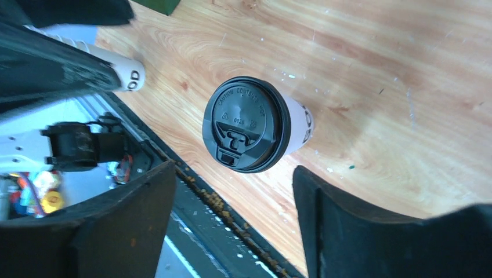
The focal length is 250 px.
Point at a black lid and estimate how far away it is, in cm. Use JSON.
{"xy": [246, 117], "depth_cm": 22.0}
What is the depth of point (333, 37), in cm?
28.7
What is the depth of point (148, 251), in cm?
10.8
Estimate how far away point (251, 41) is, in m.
0.351
